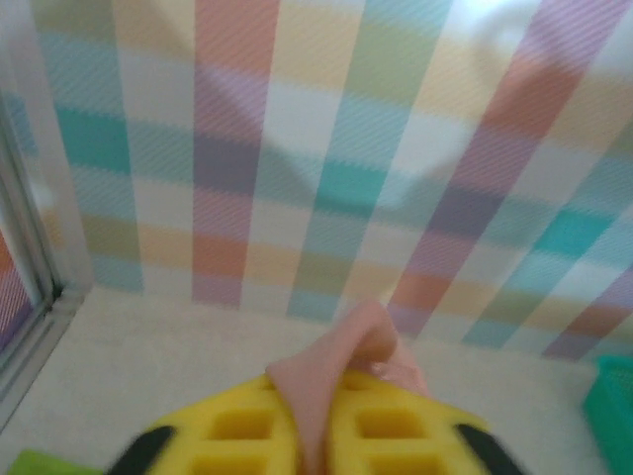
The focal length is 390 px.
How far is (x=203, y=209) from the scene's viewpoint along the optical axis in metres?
0.581

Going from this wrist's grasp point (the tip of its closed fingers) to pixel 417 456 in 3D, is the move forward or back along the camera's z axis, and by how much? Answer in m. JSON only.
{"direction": "back", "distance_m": 0.035}

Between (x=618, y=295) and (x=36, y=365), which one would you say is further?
(x=618, y=295)

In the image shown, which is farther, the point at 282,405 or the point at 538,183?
the point at 538,183

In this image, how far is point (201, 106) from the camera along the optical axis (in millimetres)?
477

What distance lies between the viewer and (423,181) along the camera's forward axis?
0.535m

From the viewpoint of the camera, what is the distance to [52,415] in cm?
52.7

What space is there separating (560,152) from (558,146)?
1.0cm

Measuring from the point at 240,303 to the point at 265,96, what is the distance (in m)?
0.389

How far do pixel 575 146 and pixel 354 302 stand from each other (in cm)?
40.7

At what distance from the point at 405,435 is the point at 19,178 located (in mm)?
650

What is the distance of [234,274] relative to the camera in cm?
66.7

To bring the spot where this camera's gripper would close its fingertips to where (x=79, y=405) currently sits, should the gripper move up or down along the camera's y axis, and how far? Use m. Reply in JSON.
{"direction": "down", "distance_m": 0.200}

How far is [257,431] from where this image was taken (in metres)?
0.072

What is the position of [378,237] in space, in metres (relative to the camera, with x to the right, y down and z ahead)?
(0.105, -0.003, 0.603)

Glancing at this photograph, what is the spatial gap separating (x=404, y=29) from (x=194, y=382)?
561 millimetres

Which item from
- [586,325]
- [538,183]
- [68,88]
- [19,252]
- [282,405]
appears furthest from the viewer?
[586,325]

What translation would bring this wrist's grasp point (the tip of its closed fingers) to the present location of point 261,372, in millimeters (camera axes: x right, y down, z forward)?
(-82, 184, 543)

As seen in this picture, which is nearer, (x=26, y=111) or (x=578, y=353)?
(x=26, y=111)

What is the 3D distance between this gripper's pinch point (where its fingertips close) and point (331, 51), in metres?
0.417

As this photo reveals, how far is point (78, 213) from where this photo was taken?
1.948ft

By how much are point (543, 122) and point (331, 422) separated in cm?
52.7

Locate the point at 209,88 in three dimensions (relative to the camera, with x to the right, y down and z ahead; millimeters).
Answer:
(-122, -180, 463)

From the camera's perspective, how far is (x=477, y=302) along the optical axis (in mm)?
690

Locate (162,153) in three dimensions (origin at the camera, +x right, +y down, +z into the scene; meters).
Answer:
(-0.200, -0.115, 0.522)

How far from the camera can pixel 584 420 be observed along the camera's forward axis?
27.27 inches

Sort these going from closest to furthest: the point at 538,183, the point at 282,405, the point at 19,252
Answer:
the point at 282,405, the point at 538,183, the point at 19,252
